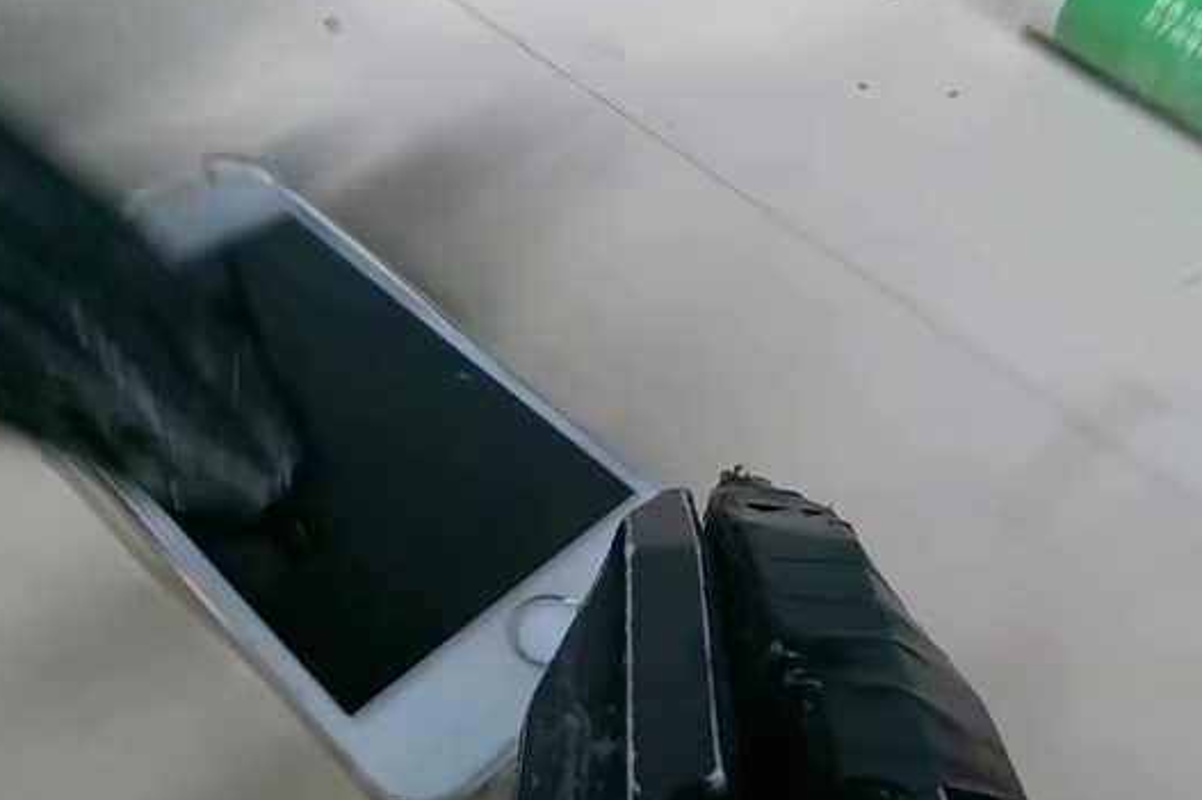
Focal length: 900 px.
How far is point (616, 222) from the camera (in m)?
0.18
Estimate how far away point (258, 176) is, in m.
0.17
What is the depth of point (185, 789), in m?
0.11
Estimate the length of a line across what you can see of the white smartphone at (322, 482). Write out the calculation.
Physical size ≈ 5.9 cm
Edges: (212, 614), (454, 326)
Size in the image = sqrt((454 - 212)^2 + (614 - 326)^2) = 376 px
